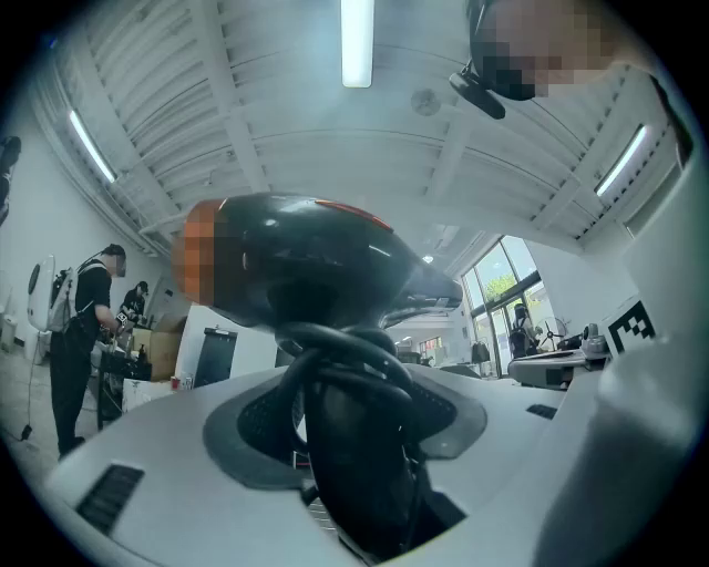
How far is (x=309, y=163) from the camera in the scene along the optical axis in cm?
144.9

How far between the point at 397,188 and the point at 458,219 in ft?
2.69

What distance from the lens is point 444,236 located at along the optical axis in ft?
18.32

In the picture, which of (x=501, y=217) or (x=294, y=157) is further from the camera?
(x=501, y=217)

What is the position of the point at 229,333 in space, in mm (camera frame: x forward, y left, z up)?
(1220, 1069, -436)

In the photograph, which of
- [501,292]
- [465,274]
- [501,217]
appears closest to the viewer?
[501,217]

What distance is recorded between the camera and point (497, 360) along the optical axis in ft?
14.35

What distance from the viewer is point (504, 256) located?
14.820 feet

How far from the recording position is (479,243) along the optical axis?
5313mm

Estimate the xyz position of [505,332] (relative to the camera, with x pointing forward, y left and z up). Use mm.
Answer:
(4279, -5008, -1629)

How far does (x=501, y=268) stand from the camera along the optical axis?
15.281 feet

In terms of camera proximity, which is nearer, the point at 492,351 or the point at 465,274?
the point at 492,351

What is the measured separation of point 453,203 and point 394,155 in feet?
2.98

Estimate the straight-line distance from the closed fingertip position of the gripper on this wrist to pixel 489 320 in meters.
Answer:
7.08

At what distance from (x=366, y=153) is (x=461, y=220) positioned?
1333mm

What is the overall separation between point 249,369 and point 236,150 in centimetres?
181.2

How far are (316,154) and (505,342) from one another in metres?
6.84

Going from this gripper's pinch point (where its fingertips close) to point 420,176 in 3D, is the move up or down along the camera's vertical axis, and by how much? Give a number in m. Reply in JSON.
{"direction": "up", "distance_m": 1.200}

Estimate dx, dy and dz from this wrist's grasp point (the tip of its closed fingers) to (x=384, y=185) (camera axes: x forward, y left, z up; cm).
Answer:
(154.8, -33.2, 112.8)

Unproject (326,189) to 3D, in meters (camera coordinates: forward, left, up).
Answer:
(1.732, 0.312, 1.061)

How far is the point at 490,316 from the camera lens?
5048 mm

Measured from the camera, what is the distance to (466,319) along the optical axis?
588.7 centimetres

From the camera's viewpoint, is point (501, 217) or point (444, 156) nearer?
point (444, 156)

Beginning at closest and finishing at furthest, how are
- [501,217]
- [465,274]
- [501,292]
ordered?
1. [501,217]
2. [501,292]
3. [465,274]

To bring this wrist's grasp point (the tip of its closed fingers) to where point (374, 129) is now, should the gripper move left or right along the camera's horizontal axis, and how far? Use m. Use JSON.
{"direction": "right", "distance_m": 0.177}

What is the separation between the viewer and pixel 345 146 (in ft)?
4.30

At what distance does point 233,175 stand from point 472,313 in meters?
8.06
